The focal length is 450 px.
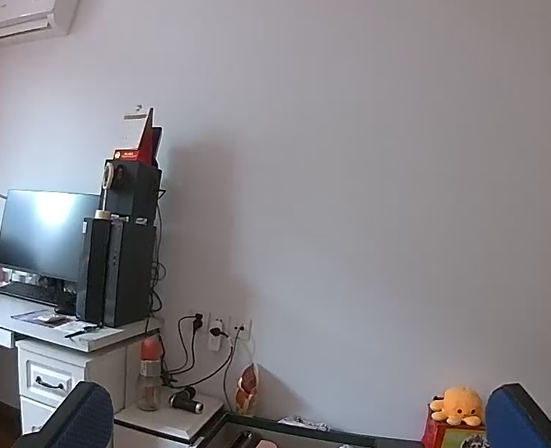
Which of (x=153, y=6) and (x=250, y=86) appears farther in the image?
(x=153, y=6)

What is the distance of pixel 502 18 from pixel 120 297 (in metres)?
1.91

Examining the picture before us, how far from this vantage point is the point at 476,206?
5.160 ft

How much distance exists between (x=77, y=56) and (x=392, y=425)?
2194 millimetres

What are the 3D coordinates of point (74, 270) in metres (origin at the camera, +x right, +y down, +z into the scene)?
(-0.806, 0.172, 1.661)

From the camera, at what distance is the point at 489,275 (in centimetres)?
153.7

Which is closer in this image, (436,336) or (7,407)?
(436,336)

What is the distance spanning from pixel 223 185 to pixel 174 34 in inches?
30.30

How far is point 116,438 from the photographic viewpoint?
4.406 feet

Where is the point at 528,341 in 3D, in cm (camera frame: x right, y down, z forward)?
(97.5, 43.6, 147.9)

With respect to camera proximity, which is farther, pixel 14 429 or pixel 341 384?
pixel 14 429

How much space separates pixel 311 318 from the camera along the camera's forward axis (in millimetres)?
1636

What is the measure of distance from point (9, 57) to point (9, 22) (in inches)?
8.63

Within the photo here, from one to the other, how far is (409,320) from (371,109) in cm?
82.0

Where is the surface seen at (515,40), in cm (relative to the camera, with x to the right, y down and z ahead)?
(101.1, -81.2, 160.6)

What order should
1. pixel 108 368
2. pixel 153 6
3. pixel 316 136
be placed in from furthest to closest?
pixel 153 6 > pixel 316 136 > pixel 108 368

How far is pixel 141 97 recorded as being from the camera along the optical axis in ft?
6.12

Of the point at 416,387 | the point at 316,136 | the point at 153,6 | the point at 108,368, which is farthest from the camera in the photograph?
the point at 153,6

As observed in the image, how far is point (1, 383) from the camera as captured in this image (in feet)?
6.29

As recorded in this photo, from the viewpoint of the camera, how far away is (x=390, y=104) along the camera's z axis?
1670 millimetres

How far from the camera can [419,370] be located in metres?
1.54

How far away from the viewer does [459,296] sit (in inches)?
60.97

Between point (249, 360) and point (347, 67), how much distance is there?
4.014 ft
